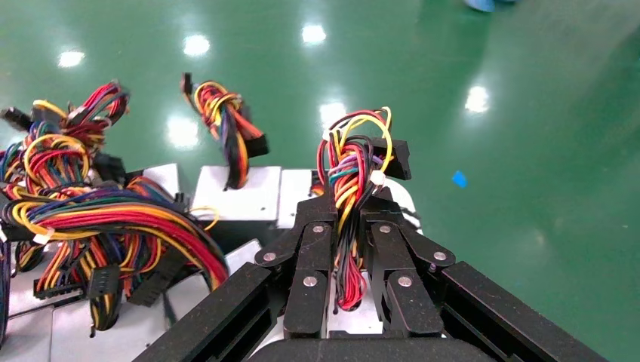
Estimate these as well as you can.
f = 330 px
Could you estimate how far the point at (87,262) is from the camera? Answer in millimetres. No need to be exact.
Around 240mm.
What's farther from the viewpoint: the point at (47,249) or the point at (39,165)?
The point at (47,249).
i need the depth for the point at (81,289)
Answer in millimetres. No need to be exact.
Around 276mm.
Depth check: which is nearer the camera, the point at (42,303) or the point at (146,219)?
The point at (146,219).
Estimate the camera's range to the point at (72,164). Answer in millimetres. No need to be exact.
Around 260mm.
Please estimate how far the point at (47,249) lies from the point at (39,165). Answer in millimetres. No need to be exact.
Around 109mm.
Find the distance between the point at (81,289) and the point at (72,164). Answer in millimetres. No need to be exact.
Around 107mm.
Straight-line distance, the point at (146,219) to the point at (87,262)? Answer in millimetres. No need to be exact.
Around 77mm.
